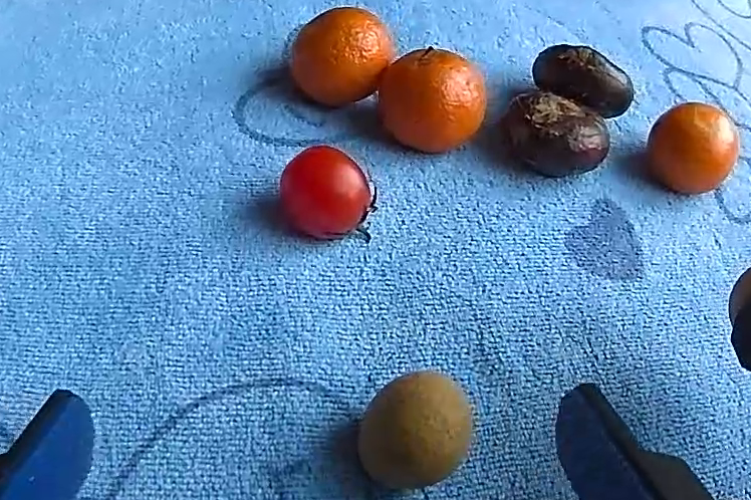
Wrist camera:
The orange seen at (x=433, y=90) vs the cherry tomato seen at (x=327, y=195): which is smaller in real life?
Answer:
cherry tomato
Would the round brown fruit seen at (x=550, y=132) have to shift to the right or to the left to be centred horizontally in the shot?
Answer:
left
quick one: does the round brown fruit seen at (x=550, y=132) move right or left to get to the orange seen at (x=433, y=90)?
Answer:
left
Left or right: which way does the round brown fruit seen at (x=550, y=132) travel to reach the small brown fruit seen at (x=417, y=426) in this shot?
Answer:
left
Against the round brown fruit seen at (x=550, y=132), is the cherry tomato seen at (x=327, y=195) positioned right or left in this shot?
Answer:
left
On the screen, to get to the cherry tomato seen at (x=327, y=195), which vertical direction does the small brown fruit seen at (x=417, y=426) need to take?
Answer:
up
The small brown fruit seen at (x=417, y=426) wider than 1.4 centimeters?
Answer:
yes
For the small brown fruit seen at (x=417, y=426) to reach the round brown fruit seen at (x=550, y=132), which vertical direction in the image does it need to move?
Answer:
up
